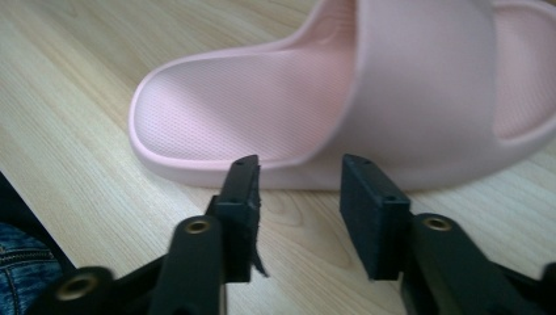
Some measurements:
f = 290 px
the table near (x=85, y=118) z-depth: 8 inches
closer to viewer the point at (x=274, y=278) vs the slipper near (x=367, y=99): the slipper near (x=367, y=99)
the point at (x=161, y=129) or the point at (x=433, y=234) nearer camera: the point at (x=433, y=234)
farther from lens, the point at (x=437, y=155) or the point at (x=306, y=185): the point at (x=306, y=185)
point-to-point distance the table near (x=85, y=118)–the point at (x=161, y=129): 4 inches
